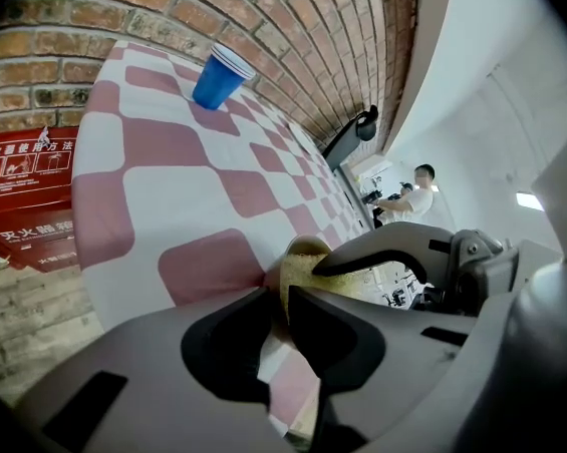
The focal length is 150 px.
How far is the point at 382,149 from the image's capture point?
225.0cm

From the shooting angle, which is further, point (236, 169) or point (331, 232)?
point (331, 232)

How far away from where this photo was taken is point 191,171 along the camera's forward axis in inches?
5.18

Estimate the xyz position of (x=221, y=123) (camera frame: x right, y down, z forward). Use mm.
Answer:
(-97, -160, 197)

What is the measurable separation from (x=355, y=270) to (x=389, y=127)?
2.096 meters

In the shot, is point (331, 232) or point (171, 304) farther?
point (331, 232)

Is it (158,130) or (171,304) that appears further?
(158,130)

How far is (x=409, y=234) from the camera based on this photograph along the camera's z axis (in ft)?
0.295

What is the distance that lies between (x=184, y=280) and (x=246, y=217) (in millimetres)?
91

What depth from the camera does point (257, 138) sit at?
26.6 cm

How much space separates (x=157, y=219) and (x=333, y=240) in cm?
32.7

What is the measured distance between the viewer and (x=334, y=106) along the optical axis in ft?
2.122

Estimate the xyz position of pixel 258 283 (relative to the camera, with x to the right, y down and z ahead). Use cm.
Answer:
(-2.4, 5.5, 14.3)

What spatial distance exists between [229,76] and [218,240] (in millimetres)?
213

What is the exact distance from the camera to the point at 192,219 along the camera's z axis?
0.117 m

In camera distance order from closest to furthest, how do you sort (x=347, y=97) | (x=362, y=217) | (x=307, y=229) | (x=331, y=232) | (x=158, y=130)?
(x=158, y=130), (x=307, y=229), (x=331, y=232), (x=347, y=97), (x=362, y=217)

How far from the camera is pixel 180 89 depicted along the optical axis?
0.151m

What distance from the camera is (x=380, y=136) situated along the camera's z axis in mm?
1580

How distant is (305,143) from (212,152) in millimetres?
482

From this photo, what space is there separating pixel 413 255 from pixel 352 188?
4.450ft

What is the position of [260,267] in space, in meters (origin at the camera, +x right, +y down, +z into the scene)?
(-0.024, 0.042, 0.154)

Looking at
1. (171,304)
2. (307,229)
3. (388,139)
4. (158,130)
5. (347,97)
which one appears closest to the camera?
(171,304)

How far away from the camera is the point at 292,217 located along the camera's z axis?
0.793ft
